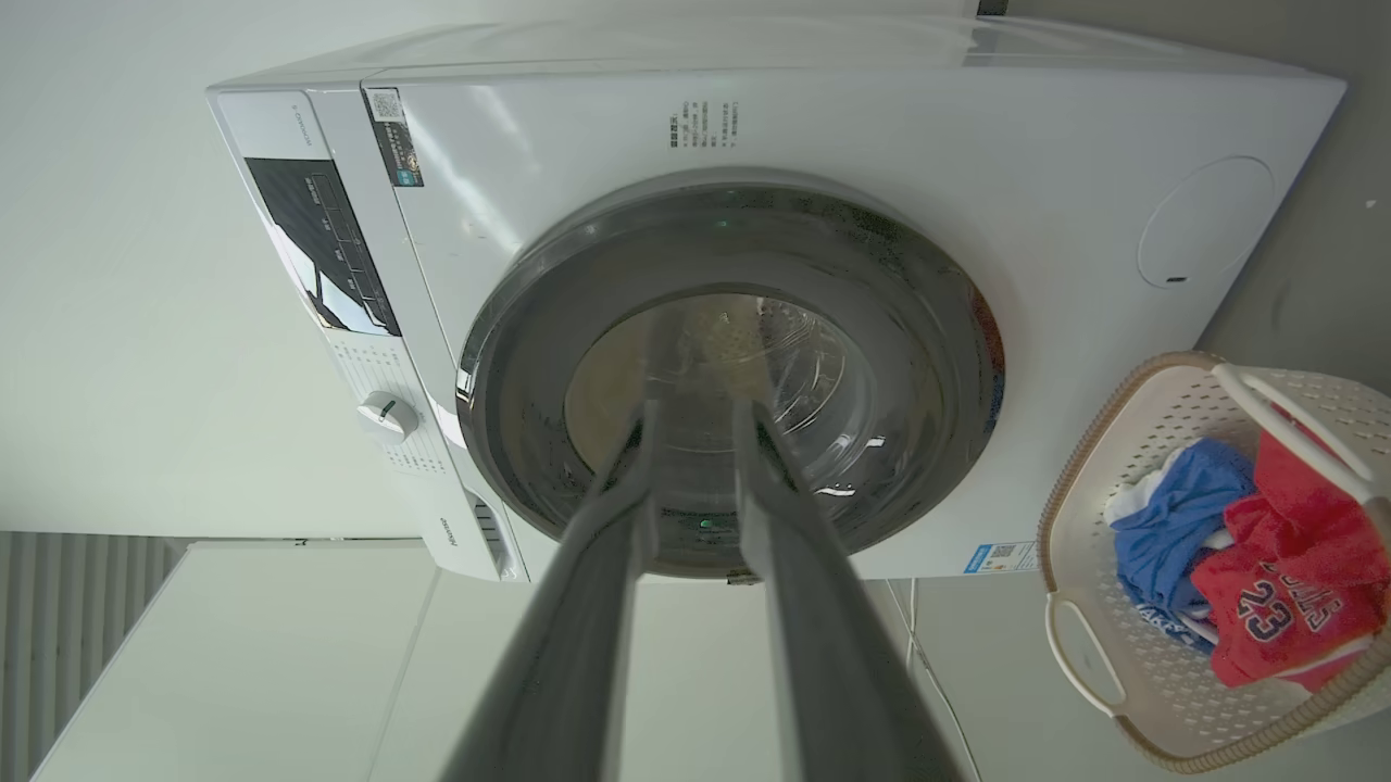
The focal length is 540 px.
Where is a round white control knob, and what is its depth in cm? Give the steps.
Location: (388, 419)
Opposite edges: (365, 399), (407, 436)
Size in pixels = √((407 − 365)² + (436 − 399)²) = 56 px
Physical size ≈ 5.2 cm
Depth = focal length × physical size / size in pixels = 540 × 5.2 / 56 = 50.1 cm
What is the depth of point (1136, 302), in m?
0.46
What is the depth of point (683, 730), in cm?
119.5
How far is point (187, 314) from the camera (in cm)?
110.4
